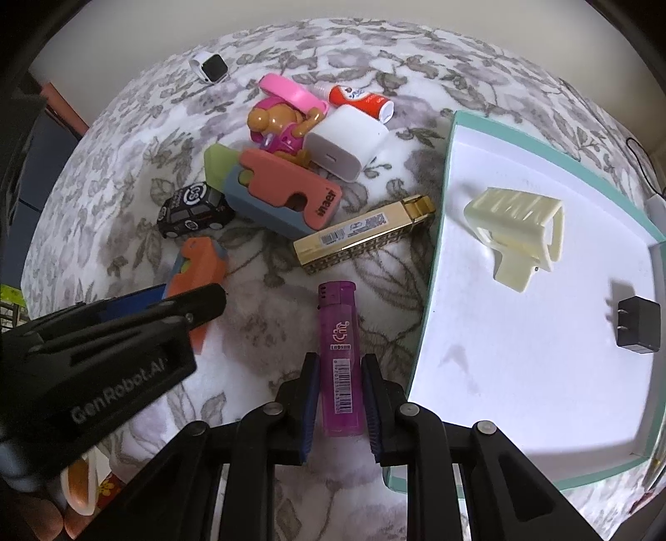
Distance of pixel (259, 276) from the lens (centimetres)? About 15.4 centimetres from the camera.
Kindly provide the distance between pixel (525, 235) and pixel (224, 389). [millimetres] roughly 184 millimetres
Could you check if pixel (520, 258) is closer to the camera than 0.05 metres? No
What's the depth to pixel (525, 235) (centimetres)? Roughly 8.9 centimetres.
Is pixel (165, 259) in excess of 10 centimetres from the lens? Yes
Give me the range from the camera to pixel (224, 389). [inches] The camera is 5.6 inches from pixel (224, 389).
